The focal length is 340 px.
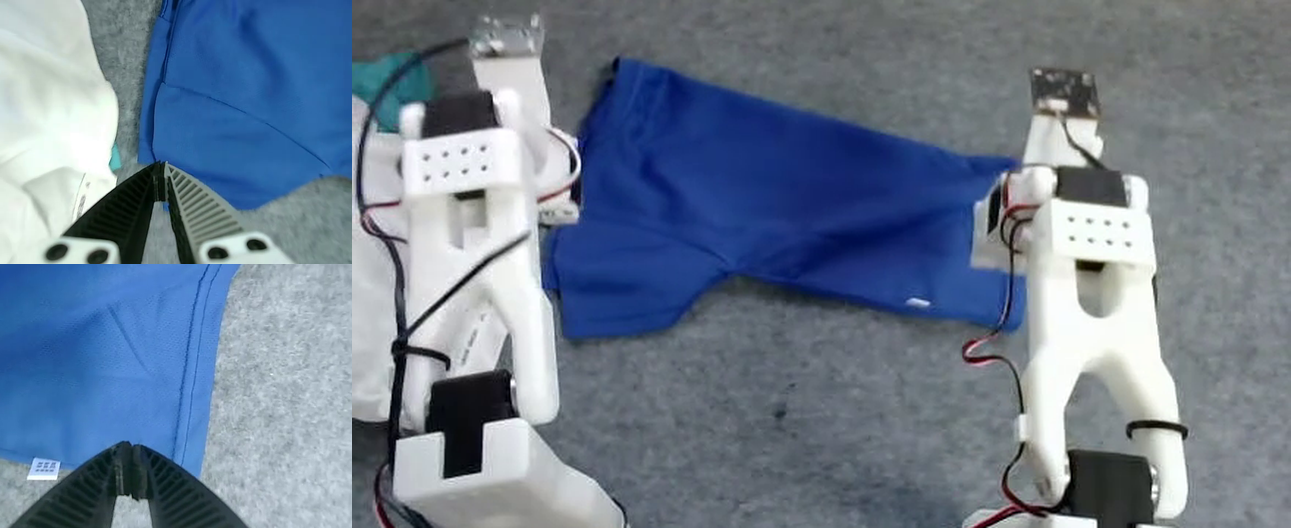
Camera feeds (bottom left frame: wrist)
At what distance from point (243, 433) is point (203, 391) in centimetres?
3.3

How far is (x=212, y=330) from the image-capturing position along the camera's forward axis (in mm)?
177

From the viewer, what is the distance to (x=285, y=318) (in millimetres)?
178

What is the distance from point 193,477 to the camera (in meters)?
0.105

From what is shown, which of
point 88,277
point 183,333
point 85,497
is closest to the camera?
point 85,497

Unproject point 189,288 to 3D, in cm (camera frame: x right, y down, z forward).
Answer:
(0.7, -5.4, 17.0)

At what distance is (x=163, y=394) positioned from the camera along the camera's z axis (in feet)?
0.597

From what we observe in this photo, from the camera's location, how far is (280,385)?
0.184m

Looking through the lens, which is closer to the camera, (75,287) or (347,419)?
(75,287)

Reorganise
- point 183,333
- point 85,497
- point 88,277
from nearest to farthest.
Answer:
point 85,497, point 88,277, point 183,333

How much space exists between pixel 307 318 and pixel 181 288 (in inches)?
2.67

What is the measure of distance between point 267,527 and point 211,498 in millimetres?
121

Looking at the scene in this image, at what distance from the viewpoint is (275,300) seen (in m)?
0.176

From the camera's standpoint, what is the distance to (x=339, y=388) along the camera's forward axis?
0.607ft

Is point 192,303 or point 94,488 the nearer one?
point 94,488

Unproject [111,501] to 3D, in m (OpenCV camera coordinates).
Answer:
(-0.020, 0.033, 0.105)

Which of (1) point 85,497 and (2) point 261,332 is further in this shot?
(2) point 261,332

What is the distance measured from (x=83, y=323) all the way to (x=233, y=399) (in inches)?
3.48

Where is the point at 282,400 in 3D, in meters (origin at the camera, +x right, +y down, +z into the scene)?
(0.058, 0.003, 0.185)

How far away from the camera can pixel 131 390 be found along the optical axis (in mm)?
181

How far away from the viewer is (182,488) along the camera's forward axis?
0.101 metres

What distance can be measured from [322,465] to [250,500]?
44mm
